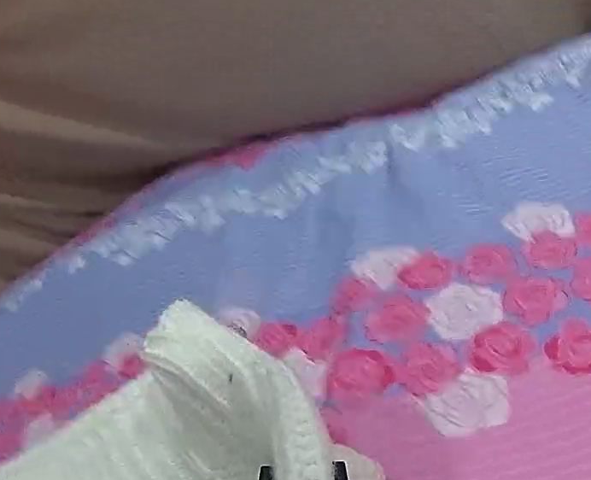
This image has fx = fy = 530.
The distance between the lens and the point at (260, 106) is 47 centimeters.
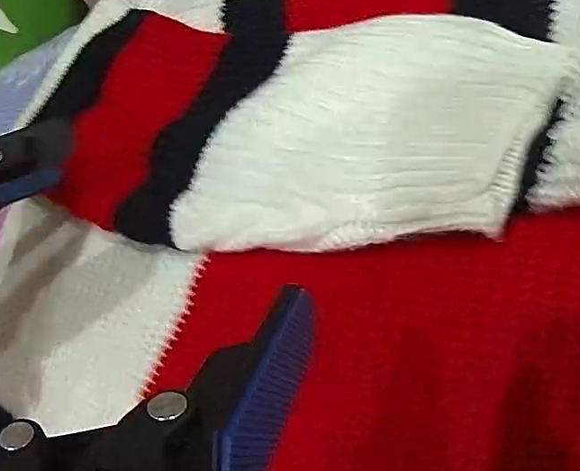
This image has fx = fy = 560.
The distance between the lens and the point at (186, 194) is 25 centimeters.
